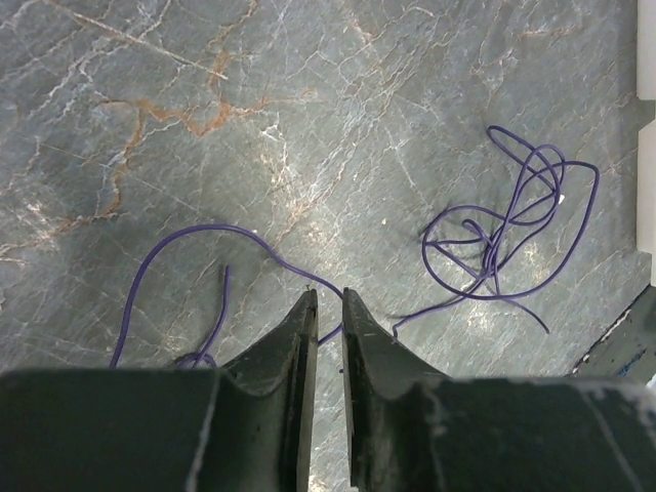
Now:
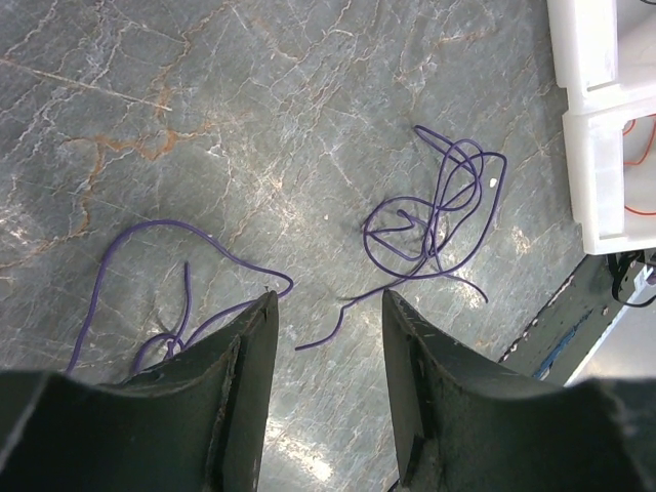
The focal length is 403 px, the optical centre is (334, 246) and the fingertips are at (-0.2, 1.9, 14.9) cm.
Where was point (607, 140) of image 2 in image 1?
out of view
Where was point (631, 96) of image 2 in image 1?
out of view
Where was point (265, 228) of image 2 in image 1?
[317, 227]
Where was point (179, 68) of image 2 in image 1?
[241, 30]
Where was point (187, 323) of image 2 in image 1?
[219, 331]
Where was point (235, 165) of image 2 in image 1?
[291, 151]
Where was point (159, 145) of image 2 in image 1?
[209, 118]
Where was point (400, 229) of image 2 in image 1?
[460, 241]
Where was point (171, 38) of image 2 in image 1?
out of view
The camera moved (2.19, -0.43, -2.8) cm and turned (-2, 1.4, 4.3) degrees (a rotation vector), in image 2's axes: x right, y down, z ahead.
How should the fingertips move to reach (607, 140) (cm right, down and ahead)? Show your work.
Match in image 1: out of view, so can't triangulate
Depth ≈ 26.9 cm
Right of the camera ≈ 18.5 cm
Down from the camera ≈ -7.2 cm
Offset = (right, down, depth) - fingertips = (18.5, -7.2, 26.9) - (-0.2, 1.9, 14.9) = (18.7, -9.1, 12.0) cm
Between the fingers? no
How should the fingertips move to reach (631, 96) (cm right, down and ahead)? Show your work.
Match in image 1: out of view, so can't triangulate
Depth ≈ 24.9 cm
Right of the camera ≈ 18.6 cm
Down from the camera ≈ -9.4 cm
Offset = (right, down, depth) - fingertips = (18.6, -9.4, 24.9) - (-0.2, 1.9, 14.9) = (18.8, -11.3, 10.0) cm
Between the fingers? no
